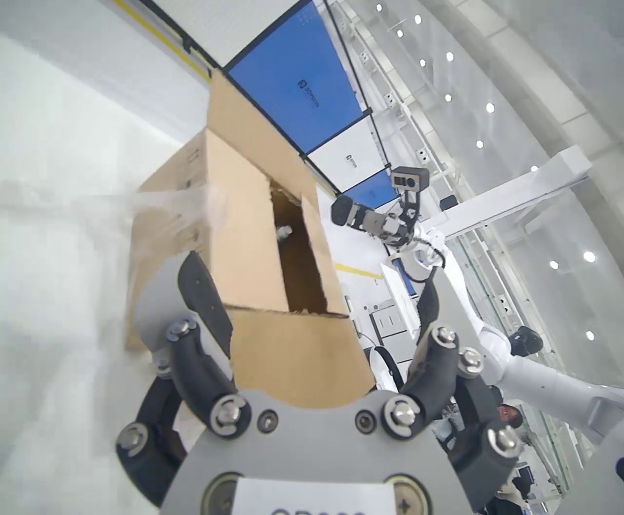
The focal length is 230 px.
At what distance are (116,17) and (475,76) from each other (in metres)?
9.484

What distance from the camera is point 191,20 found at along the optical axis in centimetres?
160.9

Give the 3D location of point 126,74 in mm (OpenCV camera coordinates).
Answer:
(-1068, -1012, 1189)

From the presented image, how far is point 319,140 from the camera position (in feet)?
10.334

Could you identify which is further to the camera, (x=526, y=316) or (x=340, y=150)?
(x=526, y=316)

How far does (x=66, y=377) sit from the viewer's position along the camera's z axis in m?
0.204

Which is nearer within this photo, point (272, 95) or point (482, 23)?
point (272, 95)

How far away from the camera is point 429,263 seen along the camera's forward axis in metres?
0.531

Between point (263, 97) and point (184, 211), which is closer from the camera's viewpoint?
point (184, 211)

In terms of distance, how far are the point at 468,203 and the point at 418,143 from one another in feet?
8.923

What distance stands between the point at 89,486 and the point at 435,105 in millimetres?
10078

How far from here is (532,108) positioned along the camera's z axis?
5976mm

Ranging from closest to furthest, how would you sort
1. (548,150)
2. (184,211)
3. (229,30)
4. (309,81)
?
(184,211) → (229,30) → (309,81) → (548,150)

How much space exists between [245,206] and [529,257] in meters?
9.892

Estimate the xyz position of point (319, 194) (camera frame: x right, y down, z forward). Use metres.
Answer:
(0.018, -0.972, 3.596)

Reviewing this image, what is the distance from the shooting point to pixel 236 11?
1641 millimetres

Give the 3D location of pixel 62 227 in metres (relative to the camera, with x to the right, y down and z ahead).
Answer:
(-0.292, -0.034, 0.247)

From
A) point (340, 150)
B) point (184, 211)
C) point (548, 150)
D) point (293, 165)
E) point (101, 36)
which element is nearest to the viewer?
point (184, 211)

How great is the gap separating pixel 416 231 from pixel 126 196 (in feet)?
1.677

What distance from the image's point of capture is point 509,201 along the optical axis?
6.180m

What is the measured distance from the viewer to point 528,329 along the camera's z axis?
162.7 centimetres

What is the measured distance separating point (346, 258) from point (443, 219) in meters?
4.720

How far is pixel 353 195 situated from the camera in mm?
4794
